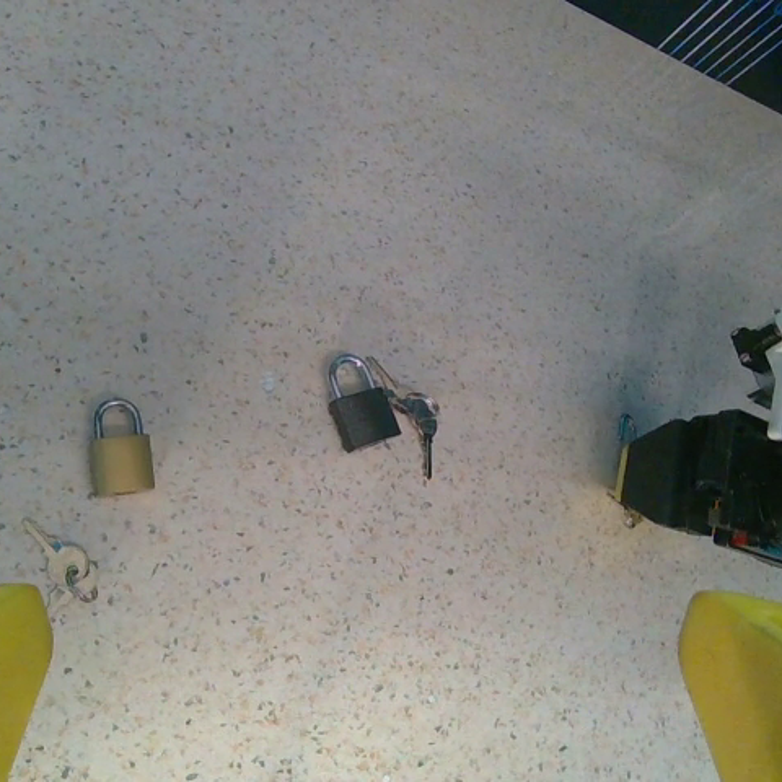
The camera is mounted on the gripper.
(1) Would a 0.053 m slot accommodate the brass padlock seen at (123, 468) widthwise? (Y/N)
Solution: Y
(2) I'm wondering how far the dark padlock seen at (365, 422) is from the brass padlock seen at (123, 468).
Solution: 0.121 m
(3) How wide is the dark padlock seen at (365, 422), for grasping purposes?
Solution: 0.031 m
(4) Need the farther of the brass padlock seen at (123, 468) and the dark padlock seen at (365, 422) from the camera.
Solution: The dark padlock
